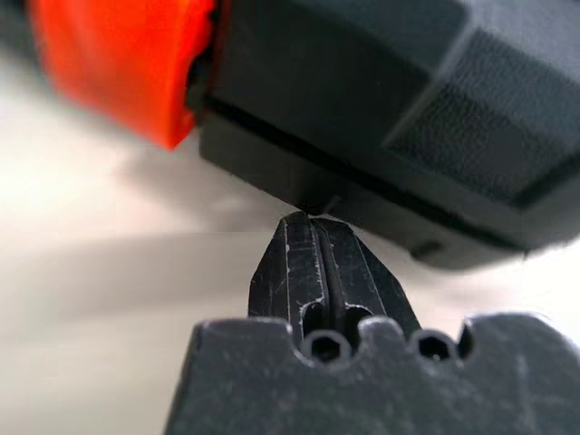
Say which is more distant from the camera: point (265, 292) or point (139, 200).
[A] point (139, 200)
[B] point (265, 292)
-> A
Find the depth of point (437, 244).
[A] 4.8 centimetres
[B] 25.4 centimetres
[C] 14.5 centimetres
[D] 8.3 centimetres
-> D
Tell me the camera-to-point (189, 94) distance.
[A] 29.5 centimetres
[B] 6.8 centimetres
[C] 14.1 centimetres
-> B
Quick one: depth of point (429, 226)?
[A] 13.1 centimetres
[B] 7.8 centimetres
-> B
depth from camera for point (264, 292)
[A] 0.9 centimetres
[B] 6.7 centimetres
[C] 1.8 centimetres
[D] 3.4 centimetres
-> B
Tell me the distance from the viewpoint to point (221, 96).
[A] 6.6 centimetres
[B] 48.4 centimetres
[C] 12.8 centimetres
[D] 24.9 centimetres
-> A
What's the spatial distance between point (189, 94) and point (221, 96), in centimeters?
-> 0.7 centimetres
